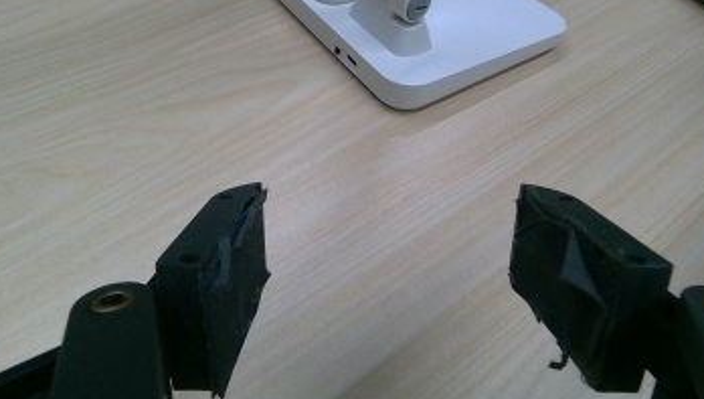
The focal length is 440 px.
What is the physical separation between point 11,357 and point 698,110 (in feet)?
0.999

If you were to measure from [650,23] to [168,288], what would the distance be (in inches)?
12.11

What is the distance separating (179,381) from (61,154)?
0.157m

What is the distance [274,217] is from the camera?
17.1 centimetres

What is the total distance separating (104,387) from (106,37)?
0.239m

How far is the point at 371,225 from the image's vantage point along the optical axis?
17.0 centimetres

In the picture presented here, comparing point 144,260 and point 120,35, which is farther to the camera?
point 120,35

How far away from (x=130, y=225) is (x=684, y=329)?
16.9 centimetres

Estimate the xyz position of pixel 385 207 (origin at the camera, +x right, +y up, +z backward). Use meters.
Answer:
(0.013, -0.003, -0.175)

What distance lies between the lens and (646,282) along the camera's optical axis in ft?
0.224

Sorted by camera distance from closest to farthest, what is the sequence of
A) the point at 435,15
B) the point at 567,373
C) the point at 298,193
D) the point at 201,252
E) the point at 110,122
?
the point at 201,252 < the point at 567,373 < the point at 298,193 < the point at 110,122 < the point at 435,15

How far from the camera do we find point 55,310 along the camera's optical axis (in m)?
0.147

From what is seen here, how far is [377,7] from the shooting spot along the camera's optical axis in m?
0.207

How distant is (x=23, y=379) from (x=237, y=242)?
1.43 inches

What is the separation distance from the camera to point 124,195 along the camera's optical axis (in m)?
0.175

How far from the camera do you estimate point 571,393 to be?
0.444ft

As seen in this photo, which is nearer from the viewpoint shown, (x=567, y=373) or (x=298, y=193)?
(x=567, y=373)

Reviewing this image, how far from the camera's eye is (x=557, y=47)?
24.3cm

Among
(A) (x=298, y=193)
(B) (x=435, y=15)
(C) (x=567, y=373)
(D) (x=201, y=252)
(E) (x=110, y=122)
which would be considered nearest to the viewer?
(D) (x=201, y=252)

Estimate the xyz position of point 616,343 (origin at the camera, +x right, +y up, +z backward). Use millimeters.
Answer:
(43, -24, -72)

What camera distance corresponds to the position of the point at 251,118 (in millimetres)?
202

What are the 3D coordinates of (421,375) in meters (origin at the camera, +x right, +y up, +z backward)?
(0.022, -0.055, -0.138)

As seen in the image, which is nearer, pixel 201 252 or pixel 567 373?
pixel 201 252
